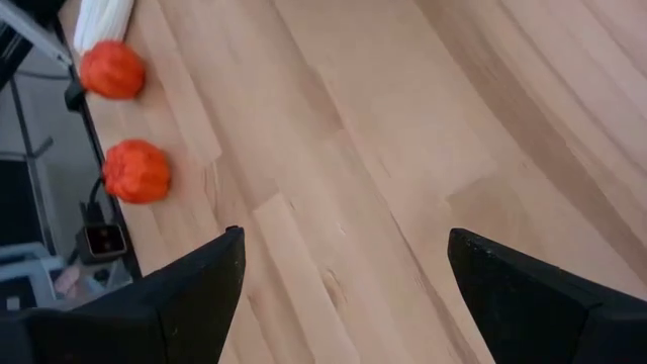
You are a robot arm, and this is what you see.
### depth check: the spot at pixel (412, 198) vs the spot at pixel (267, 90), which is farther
The spot at pixel (267, 90)

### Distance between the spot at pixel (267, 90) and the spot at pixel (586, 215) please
306 millimeters

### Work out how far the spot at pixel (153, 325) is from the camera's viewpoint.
56 millimeters

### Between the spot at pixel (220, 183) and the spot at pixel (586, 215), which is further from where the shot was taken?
The spot at pixel (220, 183)

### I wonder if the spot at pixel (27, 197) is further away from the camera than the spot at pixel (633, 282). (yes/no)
Yes

